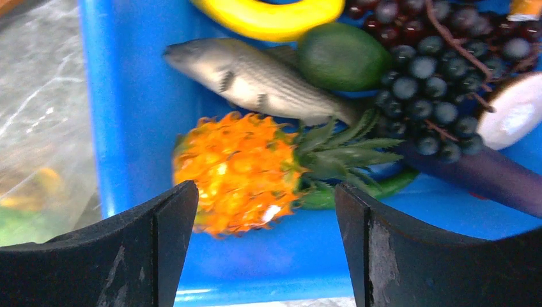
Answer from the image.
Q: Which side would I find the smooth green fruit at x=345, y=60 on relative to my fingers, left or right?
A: My answer: right.
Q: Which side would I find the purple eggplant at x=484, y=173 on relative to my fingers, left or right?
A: My answer: right.
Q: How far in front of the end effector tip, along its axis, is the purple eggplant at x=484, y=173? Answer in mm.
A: 53 millimetres in the pointing direction.
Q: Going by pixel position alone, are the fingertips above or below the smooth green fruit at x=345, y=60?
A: The fingertips appear below the smooth green fruit at x=345, y=60 in the image.
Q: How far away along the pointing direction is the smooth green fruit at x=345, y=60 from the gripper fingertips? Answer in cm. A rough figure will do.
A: 13 centimetres ahead.
